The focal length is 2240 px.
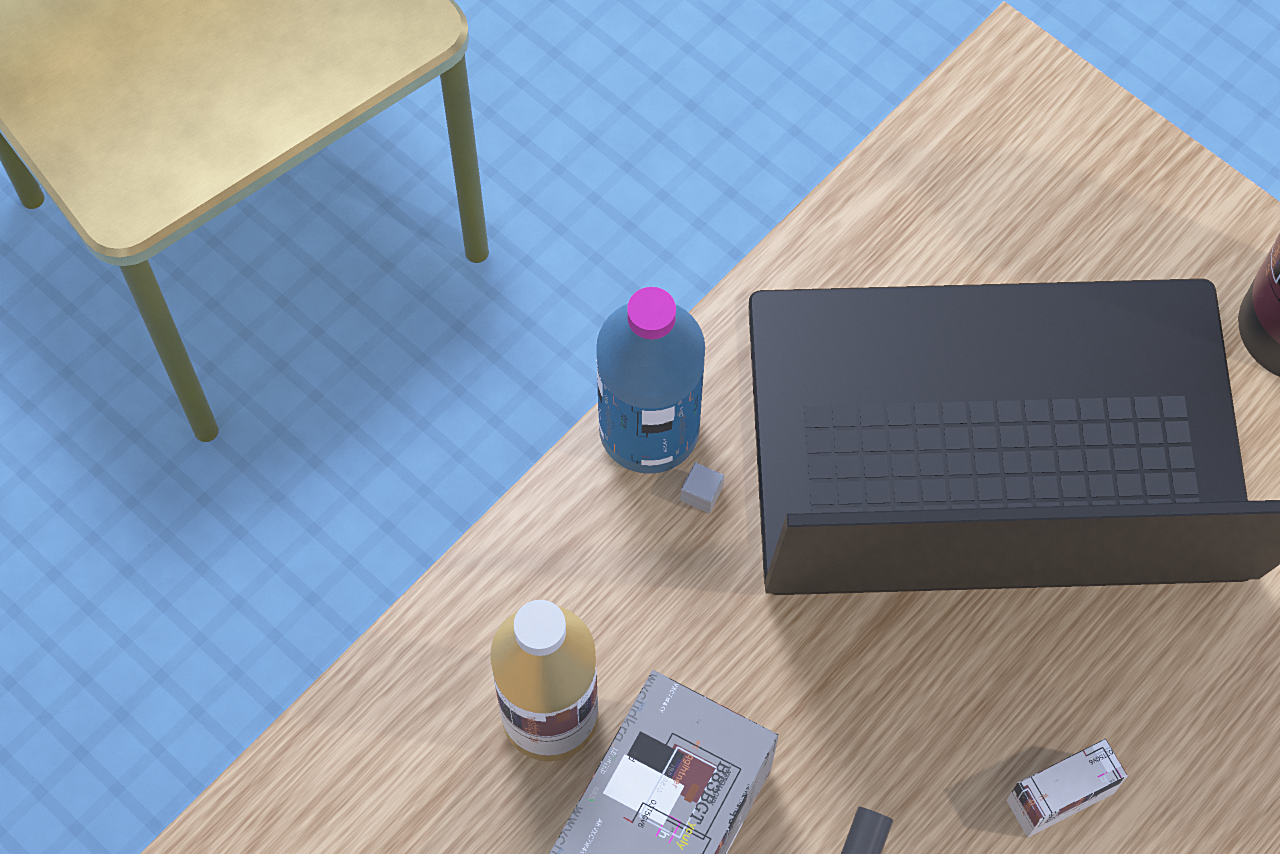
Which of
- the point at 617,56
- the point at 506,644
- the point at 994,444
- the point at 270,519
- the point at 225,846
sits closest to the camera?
the point at 506,644

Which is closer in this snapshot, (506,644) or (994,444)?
(506,644)

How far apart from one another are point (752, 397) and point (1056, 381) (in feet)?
0.691

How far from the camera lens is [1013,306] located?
5.173 ft

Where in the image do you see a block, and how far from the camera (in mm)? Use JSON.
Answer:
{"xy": [702, 487], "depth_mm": 1510}

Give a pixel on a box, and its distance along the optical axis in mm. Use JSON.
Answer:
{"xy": [1066, 787], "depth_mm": 1404}

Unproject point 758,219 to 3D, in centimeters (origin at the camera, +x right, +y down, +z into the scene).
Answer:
(14.1, -24.7, 267.1)

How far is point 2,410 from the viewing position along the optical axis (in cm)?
256.8

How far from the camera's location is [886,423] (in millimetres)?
1540

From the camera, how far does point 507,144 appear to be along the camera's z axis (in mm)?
2711

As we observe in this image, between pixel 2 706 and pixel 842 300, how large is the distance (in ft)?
4.108

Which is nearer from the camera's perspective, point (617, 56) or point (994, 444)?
point (994, 444)

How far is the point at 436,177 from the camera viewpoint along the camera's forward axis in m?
2.692

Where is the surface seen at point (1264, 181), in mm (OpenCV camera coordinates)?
(751, -295, 2695)

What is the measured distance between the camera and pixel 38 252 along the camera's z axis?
2649 millimetres

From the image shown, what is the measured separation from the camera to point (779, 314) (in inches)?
61.94

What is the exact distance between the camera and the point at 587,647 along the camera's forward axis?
1.344 m

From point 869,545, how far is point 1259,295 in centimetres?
37.2

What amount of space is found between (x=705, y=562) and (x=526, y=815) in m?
0.209
